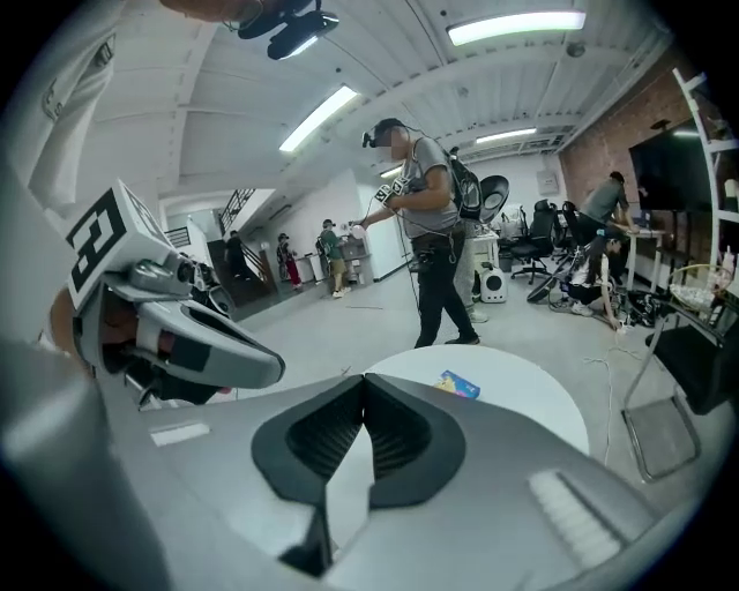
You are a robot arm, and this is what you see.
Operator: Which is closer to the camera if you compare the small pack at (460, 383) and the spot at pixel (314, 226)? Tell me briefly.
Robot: It looks like the small pack at (460, 383) is nearer.
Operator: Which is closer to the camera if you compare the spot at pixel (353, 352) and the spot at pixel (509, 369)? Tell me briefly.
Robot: It looks like the spot at pixel (509, 369) is nearer.
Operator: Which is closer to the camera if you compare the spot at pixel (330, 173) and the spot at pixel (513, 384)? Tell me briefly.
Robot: It looks like the spot at pixel (513, 384) is nearer.
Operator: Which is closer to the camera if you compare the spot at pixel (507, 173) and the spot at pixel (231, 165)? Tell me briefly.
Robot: It looks like the spot at pixel (231, 165) is nearer.
